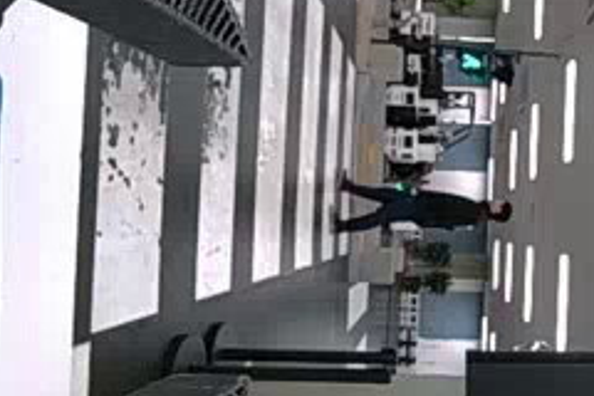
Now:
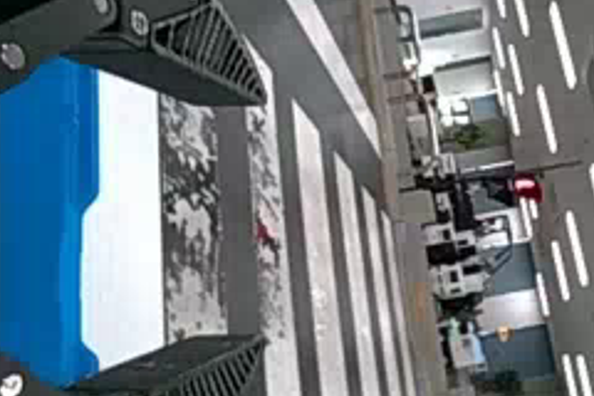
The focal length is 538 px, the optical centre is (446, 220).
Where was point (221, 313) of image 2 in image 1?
[161, 119]
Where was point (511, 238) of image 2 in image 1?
[473, 117]
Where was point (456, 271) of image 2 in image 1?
[412, 137]
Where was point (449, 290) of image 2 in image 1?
[400, 154]
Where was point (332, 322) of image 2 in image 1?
[277, 157]
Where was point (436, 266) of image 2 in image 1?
[393, 127]
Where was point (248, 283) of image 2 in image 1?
[194, 95]
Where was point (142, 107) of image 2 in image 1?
out of view
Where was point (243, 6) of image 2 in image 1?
out of view
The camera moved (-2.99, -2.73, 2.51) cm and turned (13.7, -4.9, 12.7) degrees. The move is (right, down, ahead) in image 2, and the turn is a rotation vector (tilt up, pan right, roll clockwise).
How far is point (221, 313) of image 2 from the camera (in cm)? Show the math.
Same point in image 1: (161, 119)
Lens distortion: small
Without the rotation = (161, 119) rotated by (-13.7, 4.9, -12.7) degrees = (217, 307)
Shift in y = 307 − 313 = -6 px, too small to triangulate
Depth ≈ 206.0 cm
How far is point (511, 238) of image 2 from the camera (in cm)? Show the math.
Same point in image 1: (473, 117)
Lens distortion: small
Without the rotation = (473, 117) rotated by (-13.7, 4.9, -12.7) degrees = (509, 237)
Shift in x = 509 − 511 = -2 px, too small to triangulate
Depth ≈ 1226.6 cm
